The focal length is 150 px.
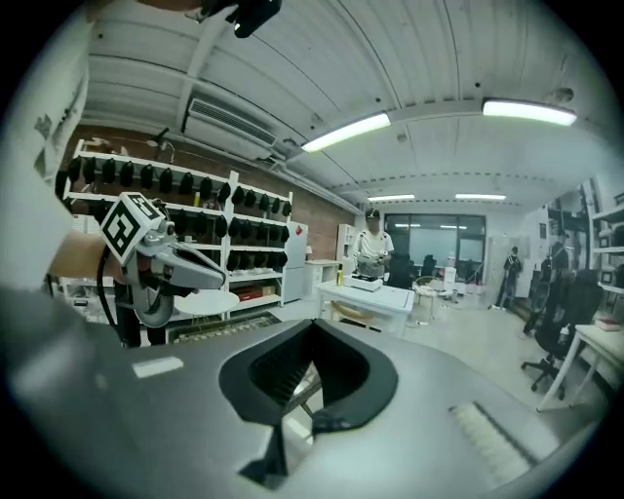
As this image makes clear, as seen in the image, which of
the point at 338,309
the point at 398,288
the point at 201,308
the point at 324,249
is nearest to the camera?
the point at 201,308

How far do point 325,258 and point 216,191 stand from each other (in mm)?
3350

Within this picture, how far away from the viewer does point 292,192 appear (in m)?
3.320

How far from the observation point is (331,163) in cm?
287.1

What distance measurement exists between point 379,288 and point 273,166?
2.618 metres

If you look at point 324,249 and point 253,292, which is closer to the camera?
point 253,292

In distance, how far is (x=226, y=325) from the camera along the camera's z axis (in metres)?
0.729

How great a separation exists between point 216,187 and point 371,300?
2299 mm

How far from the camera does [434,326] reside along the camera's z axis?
1.854 m

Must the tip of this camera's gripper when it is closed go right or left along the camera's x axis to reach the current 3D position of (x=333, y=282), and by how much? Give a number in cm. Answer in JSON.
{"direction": "right", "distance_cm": 20.5}

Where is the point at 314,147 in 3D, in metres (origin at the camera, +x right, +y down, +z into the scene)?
(0.001, -1.420, 1.821)

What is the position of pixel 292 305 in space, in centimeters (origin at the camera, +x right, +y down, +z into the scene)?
(-39.8, 105.0, 262.9)

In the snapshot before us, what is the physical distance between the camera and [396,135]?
1736 mm

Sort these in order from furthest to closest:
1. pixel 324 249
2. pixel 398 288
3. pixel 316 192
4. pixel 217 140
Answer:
1. pixel 324 249
2. pixel 316 192
3. pixel 217 140
4. pixel 398 288

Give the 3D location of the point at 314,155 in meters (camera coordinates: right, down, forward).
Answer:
(0.001, -1.870, 2.648)

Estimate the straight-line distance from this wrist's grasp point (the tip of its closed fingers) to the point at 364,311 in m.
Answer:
1.080

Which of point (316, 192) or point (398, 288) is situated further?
point (316, 192)

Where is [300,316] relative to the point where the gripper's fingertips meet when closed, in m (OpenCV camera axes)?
(-0.212, 1.031, 2.148)

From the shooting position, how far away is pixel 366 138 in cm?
196.0

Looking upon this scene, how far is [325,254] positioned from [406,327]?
296.6 cm

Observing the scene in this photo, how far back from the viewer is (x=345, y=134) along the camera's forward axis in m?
1.501

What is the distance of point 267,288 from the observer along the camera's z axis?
2469 millimetres

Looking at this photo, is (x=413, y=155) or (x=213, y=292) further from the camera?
(x=413, y=155)

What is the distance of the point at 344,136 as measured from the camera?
5.046 ft

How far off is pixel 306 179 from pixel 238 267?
2.244 meters

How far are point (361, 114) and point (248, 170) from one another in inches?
82.89

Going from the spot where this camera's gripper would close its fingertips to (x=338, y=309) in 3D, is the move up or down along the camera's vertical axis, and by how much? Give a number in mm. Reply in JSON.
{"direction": "down", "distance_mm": 428}
